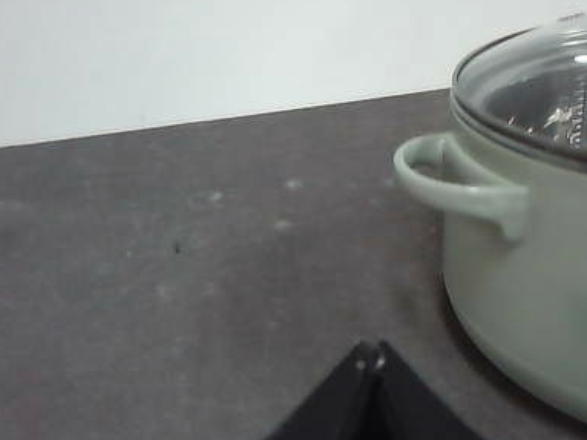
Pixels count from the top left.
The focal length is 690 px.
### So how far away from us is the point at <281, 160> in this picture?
approximately 64.3cm

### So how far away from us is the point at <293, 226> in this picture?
approximately 52.4cm

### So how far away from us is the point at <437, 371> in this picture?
approximately 35.6cm

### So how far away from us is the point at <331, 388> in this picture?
approximately 11.0cm

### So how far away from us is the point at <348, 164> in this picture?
approximately 61.4cm

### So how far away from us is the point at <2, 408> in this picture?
approximately 38.0cm

